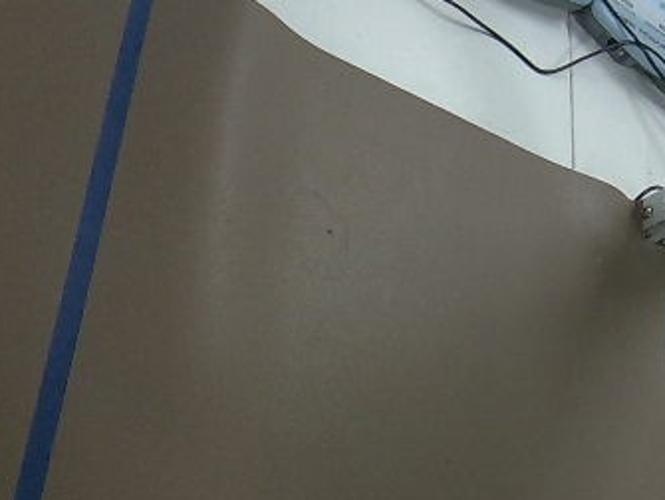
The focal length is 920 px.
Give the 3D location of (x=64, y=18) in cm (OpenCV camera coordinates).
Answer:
(-12.6, -11.0, 47.1)

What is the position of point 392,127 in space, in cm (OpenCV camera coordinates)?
(3.6, -7.2, 55.6)

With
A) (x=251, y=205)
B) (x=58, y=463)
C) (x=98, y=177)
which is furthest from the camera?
(x=251, y=205)

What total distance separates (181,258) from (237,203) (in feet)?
0.150

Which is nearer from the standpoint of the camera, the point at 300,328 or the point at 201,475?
the point at 201,475

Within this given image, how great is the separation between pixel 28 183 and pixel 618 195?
15.78 inches

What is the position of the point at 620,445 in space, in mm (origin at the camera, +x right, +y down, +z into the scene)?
(180, 122, 555)

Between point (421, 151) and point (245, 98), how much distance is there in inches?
4.53

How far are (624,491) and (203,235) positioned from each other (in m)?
0.297

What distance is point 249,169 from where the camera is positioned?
0.492 meters

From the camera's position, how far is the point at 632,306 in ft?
2.010

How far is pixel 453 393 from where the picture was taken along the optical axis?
0.503 meters

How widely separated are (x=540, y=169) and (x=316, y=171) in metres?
0.179

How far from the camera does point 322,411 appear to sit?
45.7 centimetres

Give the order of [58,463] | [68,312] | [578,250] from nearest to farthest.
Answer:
[58,463]
[68,312]
[578,250]

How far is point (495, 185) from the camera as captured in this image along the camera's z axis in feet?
1.922

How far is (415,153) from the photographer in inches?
22.02

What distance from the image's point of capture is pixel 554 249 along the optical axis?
593mm

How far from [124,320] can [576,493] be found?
27.7 centimetres

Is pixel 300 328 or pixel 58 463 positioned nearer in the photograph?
pixel 58 463

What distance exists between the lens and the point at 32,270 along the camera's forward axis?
41.3cm

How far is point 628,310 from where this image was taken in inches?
23.95
